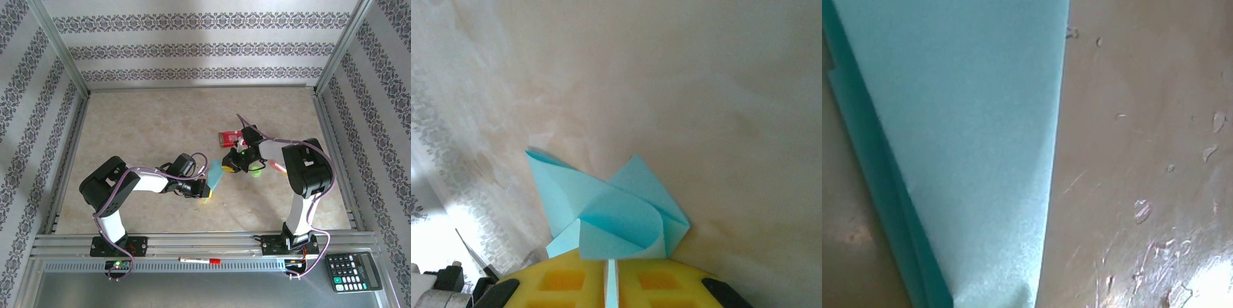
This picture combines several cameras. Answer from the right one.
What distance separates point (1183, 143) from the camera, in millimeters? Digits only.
129
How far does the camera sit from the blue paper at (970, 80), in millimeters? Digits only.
68
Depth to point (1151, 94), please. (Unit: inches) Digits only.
4.4
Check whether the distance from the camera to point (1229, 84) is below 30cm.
yes
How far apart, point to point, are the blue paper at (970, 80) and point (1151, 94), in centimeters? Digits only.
5.9
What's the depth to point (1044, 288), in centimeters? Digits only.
9.3
